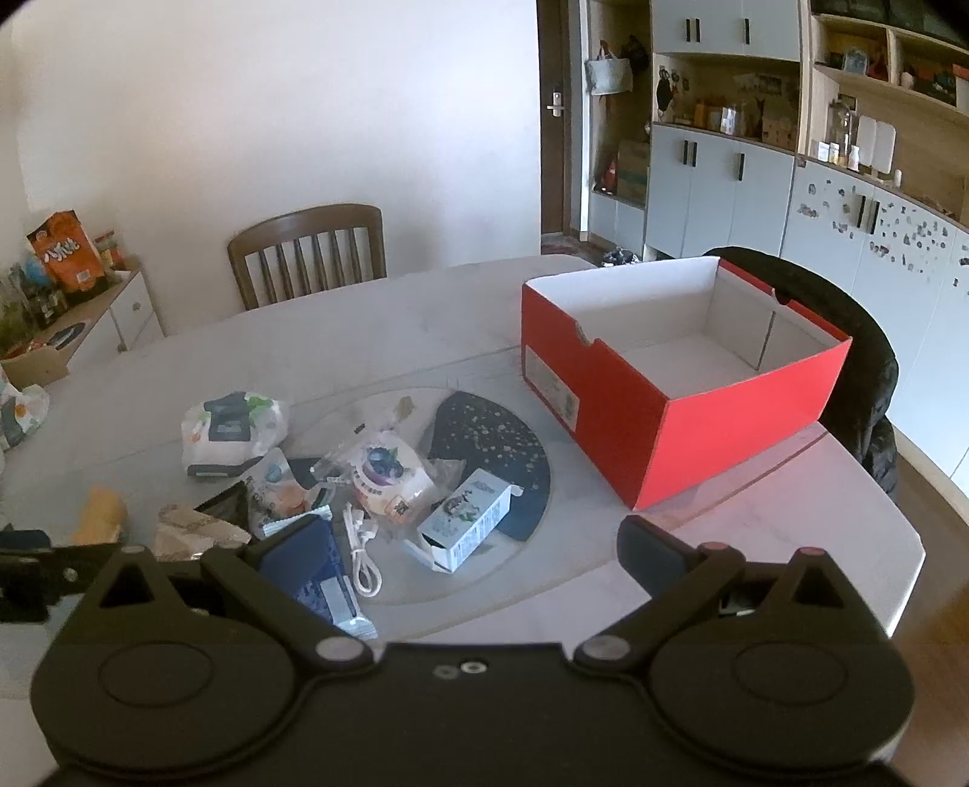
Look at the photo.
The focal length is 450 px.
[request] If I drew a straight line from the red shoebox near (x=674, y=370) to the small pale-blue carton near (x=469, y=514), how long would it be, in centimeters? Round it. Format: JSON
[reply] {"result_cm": 31}
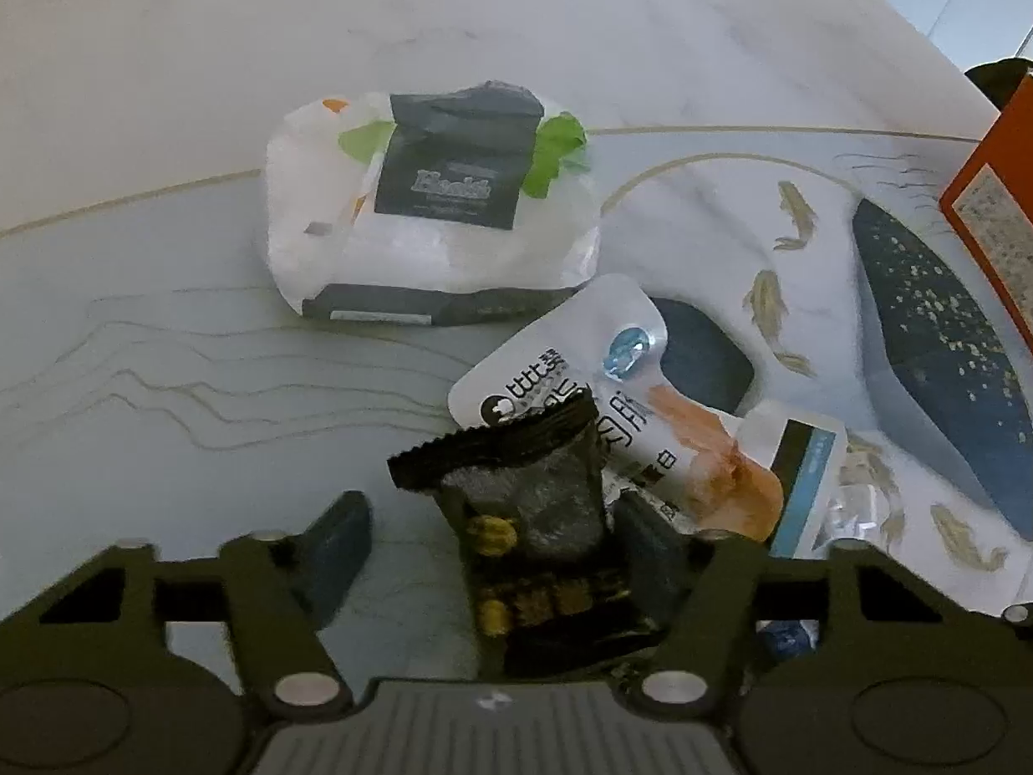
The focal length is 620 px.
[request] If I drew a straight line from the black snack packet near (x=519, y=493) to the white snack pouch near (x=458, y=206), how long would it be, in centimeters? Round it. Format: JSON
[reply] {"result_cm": 10}
